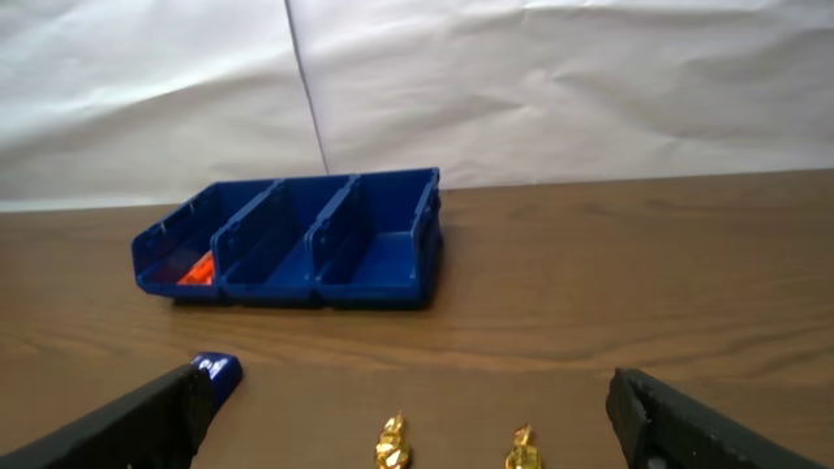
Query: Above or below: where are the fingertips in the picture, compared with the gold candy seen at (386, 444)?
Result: Above.
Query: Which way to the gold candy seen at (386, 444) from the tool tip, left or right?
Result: Left.
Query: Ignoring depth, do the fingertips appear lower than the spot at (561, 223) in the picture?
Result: Yes.
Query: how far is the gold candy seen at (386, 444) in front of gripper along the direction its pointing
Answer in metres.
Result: 0.10 metres.
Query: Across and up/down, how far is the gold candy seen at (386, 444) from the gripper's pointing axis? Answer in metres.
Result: Left: 0.02 metres, down: 0.17 metres.
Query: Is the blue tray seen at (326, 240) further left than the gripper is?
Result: Yes.
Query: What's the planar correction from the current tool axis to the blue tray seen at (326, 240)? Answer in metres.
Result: Left: 0.09 metres, down: 0.12 metres.
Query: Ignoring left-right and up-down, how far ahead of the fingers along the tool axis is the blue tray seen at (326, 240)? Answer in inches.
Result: 11 inches.
